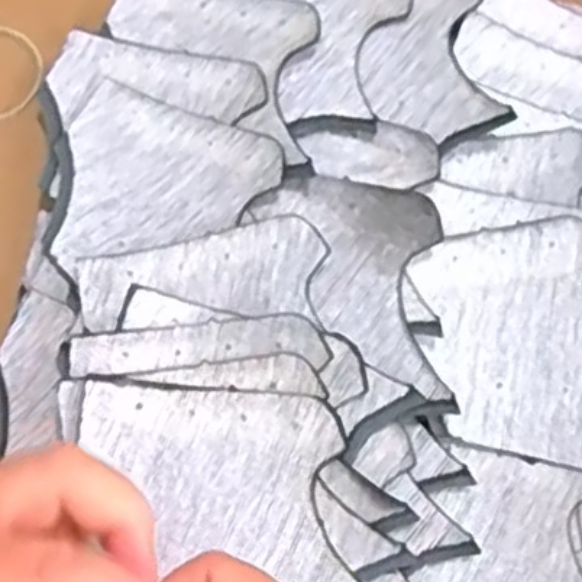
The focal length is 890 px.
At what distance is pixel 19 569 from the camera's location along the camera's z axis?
23.3cm

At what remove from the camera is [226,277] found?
1.236ft

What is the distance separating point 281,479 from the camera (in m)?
0.349

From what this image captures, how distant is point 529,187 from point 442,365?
0.304 feet

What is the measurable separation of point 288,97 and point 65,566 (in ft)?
0.815

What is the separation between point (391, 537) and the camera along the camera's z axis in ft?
1.137

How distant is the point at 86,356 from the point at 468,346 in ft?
0.514

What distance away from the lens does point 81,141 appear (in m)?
0.418

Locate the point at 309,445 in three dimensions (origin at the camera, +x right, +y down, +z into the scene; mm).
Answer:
(7, 62, 348)

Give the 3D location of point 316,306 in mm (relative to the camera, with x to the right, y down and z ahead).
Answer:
(11, 7, 374)

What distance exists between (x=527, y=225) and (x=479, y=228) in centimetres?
2.1

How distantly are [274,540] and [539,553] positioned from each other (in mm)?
107

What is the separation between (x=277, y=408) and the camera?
0.353 metres

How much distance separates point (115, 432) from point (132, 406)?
0.040 ft

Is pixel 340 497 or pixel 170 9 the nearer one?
pixel 340 497

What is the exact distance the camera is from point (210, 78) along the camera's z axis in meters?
0.422

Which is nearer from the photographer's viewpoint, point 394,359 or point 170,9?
point 394,359

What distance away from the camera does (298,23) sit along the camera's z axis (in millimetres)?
424

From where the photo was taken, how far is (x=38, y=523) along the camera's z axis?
252 mm

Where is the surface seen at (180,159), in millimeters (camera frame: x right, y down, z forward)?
(-49, -57, 406)
